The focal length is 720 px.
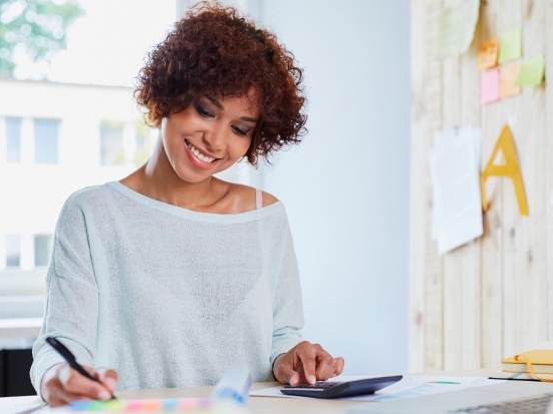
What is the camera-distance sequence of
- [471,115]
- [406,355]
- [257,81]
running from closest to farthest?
[257,81] → [471,115] → [406,355]

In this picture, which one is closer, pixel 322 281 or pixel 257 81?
pixel 257 81

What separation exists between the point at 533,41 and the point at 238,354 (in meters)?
1.02

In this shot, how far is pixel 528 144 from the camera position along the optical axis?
1.72 m

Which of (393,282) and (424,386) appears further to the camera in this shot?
(393,282)

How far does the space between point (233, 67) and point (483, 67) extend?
87 centimetres

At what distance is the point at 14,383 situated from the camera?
6.90 ft

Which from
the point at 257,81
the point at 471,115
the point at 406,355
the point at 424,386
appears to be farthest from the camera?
the point at 406,355

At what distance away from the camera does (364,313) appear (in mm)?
2445

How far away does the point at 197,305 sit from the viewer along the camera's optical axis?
133 centimetres

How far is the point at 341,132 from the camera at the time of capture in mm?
2533

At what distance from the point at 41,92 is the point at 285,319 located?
4.98 ft

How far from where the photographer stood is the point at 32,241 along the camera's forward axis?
8.33ft

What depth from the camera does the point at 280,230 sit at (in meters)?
1.48

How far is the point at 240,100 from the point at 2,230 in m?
1.51

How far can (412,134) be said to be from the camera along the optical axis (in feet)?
7.10

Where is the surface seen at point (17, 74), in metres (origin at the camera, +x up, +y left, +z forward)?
(0.46, 0.90, 2.51)

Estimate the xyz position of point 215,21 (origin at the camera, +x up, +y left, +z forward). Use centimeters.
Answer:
(35, 12, 135)

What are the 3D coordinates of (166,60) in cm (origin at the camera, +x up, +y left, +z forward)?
(28, 21, 135)

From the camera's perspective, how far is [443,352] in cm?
203

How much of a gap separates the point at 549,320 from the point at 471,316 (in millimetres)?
296

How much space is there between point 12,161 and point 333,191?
1131mm
